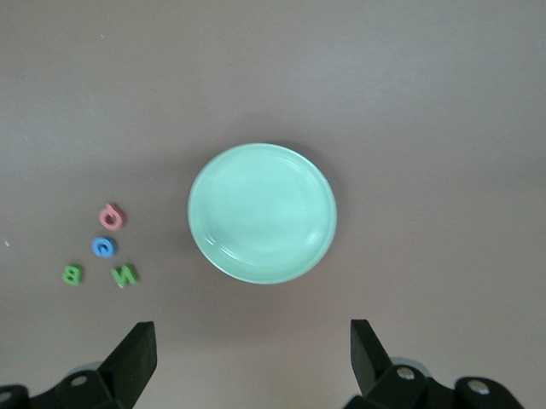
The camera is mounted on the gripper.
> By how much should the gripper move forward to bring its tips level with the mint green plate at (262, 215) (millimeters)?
308 mm.
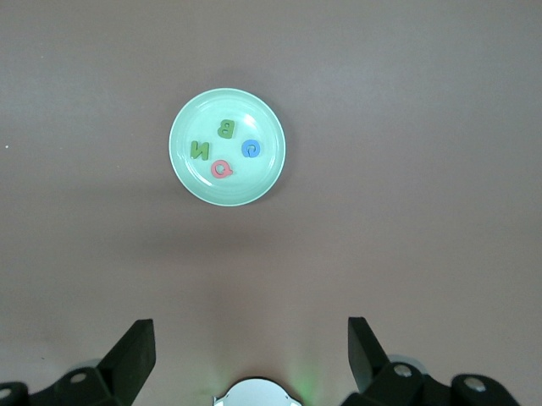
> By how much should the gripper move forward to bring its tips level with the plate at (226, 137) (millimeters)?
425 mm.
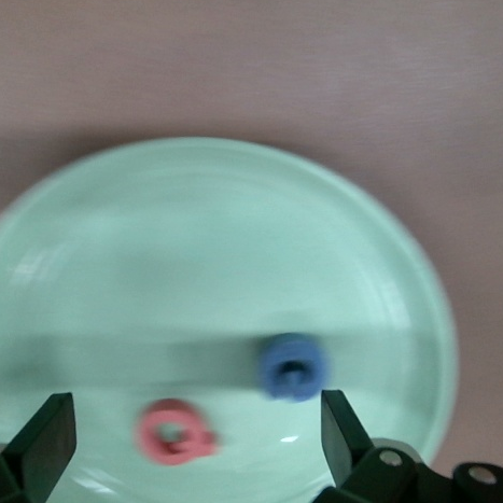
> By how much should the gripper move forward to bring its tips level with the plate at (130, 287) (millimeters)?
21 mm.
